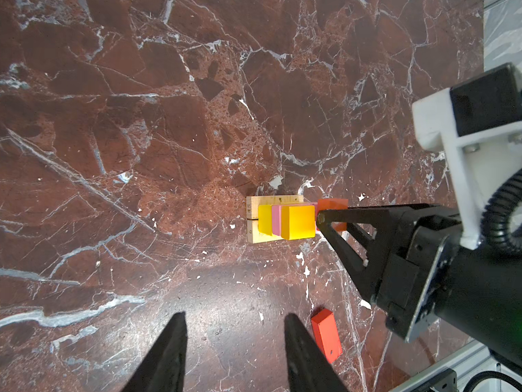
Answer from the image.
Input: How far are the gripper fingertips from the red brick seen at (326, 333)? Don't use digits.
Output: two hundred seventy-five millimetres
